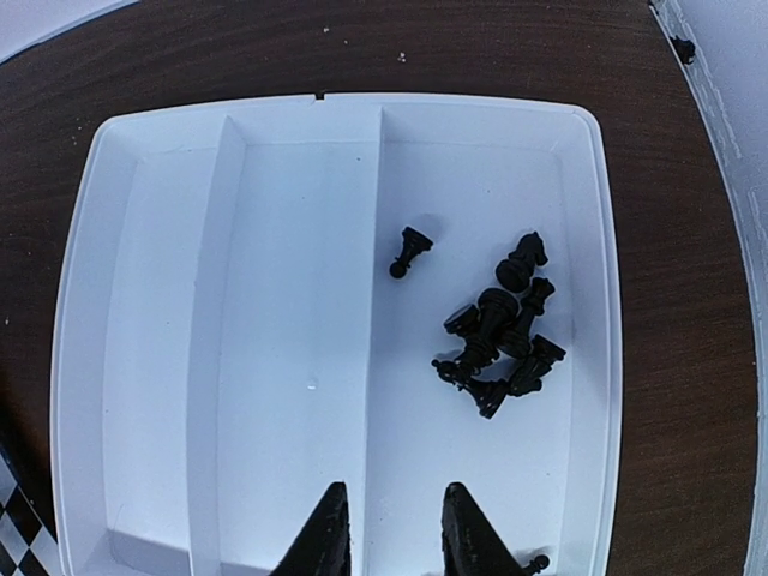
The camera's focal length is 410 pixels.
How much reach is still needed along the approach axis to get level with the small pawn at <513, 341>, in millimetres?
88 mm along the approach axis.
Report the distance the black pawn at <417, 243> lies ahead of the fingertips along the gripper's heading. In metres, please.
Around 0.119 m to go.
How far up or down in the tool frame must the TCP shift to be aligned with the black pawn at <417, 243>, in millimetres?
The gripper's vertical error to the black pawn at <417, 243>, expressed in its own frame, is 29 mm up.
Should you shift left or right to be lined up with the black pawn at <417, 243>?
Right, that's it.
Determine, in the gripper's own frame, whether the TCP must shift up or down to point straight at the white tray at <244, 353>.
To aim directly at the white tray at <244, 353>, the end effector must shift, in its own frame, down.
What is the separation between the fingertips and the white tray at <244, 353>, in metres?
The fingertips are 0.127 m from the white tray at <244, 353>.
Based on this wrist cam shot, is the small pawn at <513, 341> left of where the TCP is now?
No.
